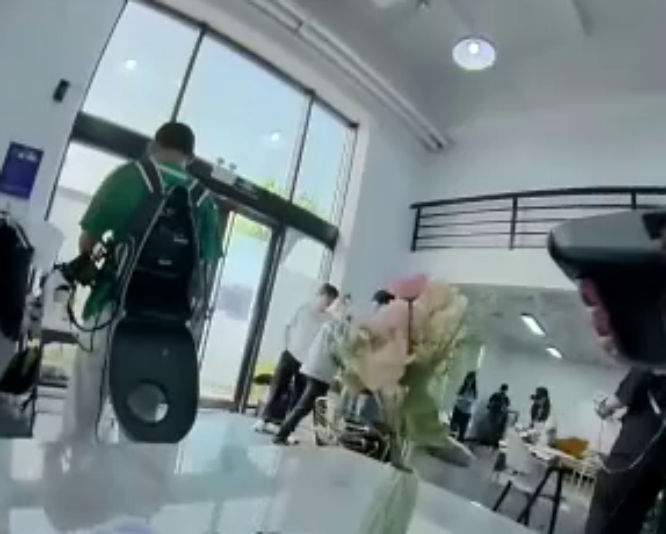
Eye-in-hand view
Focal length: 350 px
the point at 295,200 depth value - 4.6 m.
the point at 242,340 depth estimate - 3.9 m.
sensor-to-point at 272,96 distance - 4.4 m.
closest to lens, the point at 374,354 or the point at 56,254 - The point at 374,354.
